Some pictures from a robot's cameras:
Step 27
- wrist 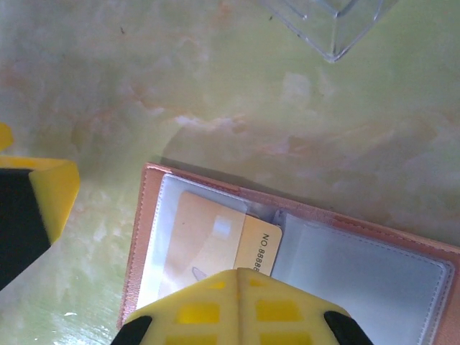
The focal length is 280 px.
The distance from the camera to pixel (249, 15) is 13.5 centimetres.
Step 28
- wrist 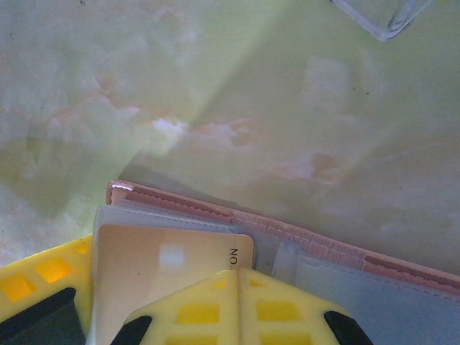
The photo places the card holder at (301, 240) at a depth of 9.0 centimetres.
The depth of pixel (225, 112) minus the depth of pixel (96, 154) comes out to -2.7 centimetres.
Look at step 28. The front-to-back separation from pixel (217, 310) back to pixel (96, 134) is 5.7 centimetres.
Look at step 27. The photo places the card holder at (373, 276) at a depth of 11.4 centimetres.
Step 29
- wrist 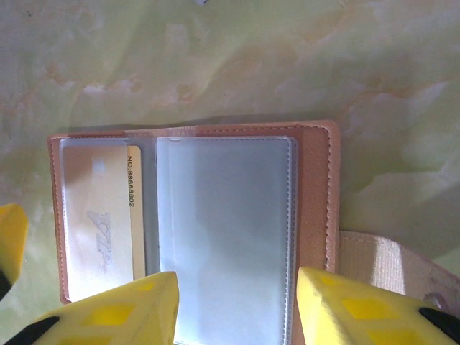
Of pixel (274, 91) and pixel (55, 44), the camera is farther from pixel (55, 44).
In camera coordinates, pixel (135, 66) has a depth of 14.1 centimetres.
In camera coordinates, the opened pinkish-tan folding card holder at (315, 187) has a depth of 11.0 centimetres.
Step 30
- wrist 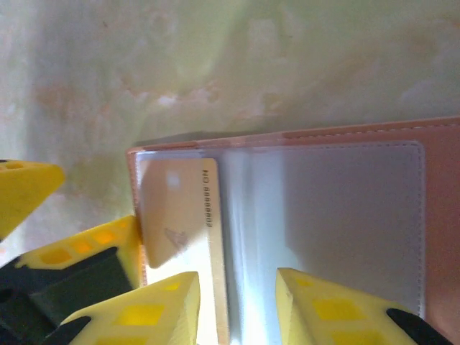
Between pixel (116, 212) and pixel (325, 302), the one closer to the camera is pixel (325, 302).
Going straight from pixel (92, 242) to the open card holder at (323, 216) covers 10.8 centimetres.
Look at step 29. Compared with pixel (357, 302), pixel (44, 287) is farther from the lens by 11.8 centimetres.
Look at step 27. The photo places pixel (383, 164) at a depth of 11.4 centimetres.
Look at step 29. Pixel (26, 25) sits 17.3 centimetres from the camera.
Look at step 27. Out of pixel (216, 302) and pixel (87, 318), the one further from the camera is pixel (87, 318).
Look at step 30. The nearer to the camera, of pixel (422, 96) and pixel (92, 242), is pixel (422, 96).
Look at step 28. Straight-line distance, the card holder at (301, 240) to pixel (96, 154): 9.6 centimetres.
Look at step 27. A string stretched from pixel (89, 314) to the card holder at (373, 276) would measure 17.6 centimetres.
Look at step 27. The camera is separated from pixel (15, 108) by 21.0 centimetres.
